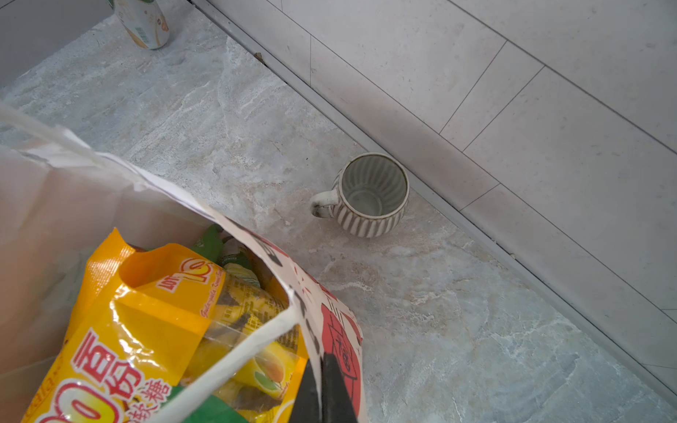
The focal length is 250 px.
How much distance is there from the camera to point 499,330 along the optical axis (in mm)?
344

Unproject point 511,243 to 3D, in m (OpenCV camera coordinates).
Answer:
(0.257, 0.047, 0.388)

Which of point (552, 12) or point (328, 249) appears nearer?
point (552, 12)

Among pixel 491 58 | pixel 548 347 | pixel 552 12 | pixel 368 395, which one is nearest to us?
pixel 552 12

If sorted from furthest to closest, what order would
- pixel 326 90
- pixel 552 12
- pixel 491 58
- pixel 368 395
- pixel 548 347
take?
1. pixel 326 90
2. pixel 548 347
3. pixel 368 395
4. pixel 491 58
5. pixel 552 12

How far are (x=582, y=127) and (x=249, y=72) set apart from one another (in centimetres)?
45.5

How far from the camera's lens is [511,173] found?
31.4 cm

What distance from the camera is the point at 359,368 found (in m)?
0.134

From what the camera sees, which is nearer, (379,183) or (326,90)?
(379,183)

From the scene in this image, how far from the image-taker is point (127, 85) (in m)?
0.415

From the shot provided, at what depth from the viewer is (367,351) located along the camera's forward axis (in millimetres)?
318

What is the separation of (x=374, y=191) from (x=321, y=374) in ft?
0.988

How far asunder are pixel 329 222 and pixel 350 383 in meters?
0.266

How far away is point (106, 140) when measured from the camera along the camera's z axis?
379 millimetres

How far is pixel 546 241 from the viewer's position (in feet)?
1.124

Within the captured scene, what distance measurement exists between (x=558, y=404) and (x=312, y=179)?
1.416 feet

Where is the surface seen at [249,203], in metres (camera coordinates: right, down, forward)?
(-0.136, -0.009, 0.367)

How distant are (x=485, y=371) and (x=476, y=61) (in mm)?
343

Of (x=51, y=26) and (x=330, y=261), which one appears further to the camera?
(x=51, y=26)

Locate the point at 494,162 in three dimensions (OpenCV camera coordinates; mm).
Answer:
(188, -54, 321)

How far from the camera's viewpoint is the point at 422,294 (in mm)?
349

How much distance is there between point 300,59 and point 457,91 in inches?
10.83

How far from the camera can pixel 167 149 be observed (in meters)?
0.384
